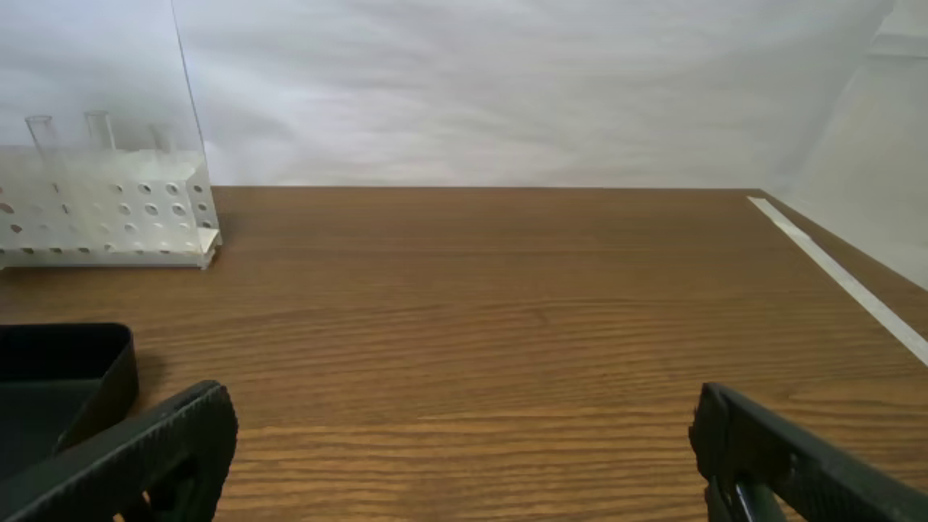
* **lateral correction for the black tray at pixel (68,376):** 27.0 cm to the left
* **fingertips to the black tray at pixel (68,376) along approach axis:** 13.2 cm
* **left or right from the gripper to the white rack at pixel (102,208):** left
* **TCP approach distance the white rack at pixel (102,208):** 27.0 cm
